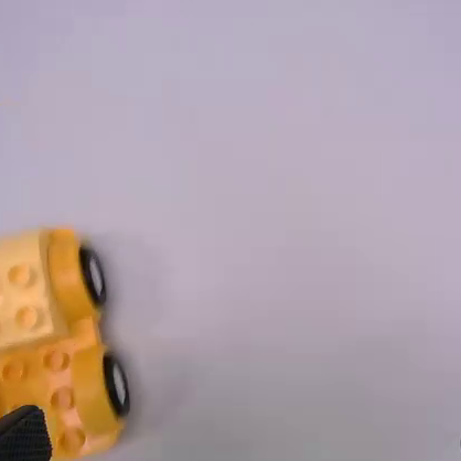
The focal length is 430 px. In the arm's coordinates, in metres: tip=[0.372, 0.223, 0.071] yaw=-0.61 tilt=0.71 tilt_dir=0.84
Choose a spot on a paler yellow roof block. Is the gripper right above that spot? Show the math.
Paler yellow roof block: at (8, 292)
Spot straight below the gripper: (233, 403)
Error right in the image ≈ -0.086 m
Error up in the image ≈ 0.042 m
Image right, in the arm's axes = (cos(yaw), sin(yaw)) = (cos(-0.61), sin(-0.61)) = (0.820, -0.573)
Image up, in the arm's axes = (-sin(yaw), cos(yaw)) = (0.573, 0.820)
Move = error right · image right + error up · image up = -0.086 · (0.820, -0.573) + 0.042 · (0.573, 0.820) = (-0.046, 0.084) m
Target = tip + move = (0.372, 0.223) + (-0.046, 0.084) = (0.326, 0.307) m
Distance to move = √((-0.046)² + 0.084²) = 0.096 m
Lined up (within 0.02 m)? 0.096 ≥ 0.02, so no
